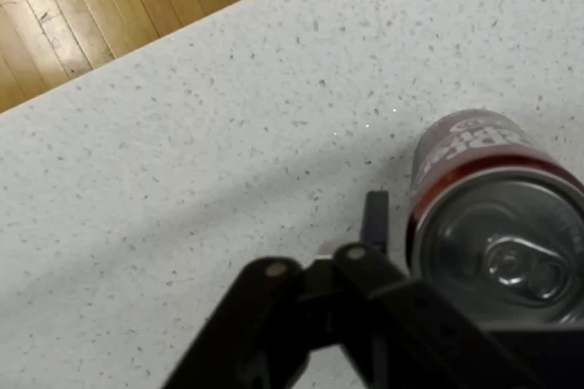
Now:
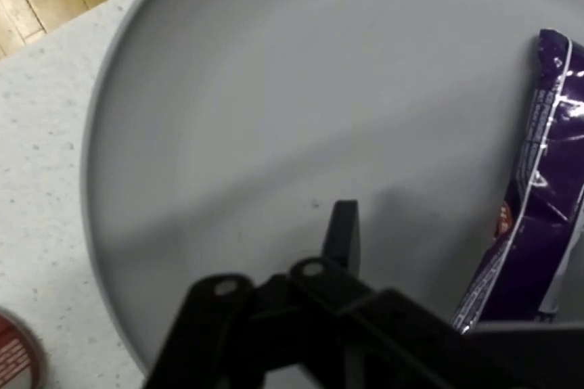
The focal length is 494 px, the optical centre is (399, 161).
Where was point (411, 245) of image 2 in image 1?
out of view
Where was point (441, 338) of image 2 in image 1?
on the gripper
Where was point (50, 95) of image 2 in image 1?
out of view
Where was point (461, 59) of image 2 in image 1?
out of view
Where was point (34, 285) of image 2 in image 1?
[541, 92]
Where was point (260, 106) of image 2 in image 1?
out of view
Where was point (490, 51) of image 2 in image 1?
out of view
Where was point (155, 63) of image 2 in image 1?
out of view
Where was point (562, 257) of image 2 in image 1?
out of view
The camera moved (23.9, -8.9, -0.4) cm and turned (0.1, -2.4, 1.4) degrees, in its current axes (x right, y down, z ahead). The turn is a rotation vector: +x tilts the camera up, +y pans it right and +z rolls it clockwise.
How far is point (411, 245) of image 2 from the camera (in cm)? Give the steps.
In image 1: out of view, so can't triangulate
Depth ≈ 20.1 cm
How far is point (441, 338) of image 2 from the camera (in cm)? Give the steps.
In image 1: it moves with the camera, so can't triangulate
Depth ≈ 8.2 cm
